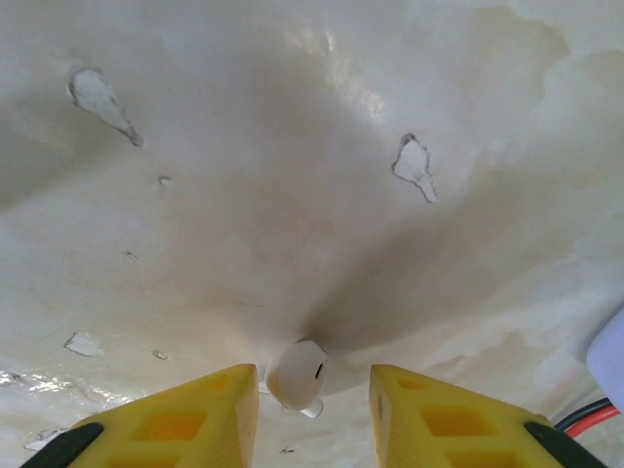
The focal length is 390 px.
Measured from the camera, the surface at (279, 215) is 7.1 cm away.
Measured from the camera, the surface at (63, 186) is 5.9 cm away.
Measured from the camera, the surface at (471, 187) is 7.7 cm away.
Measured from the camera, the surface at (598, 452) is 21.7 cm away.
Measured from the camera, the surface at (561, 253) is 9.6 cm away.
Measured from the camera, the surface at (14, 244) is 6.4 cm away.
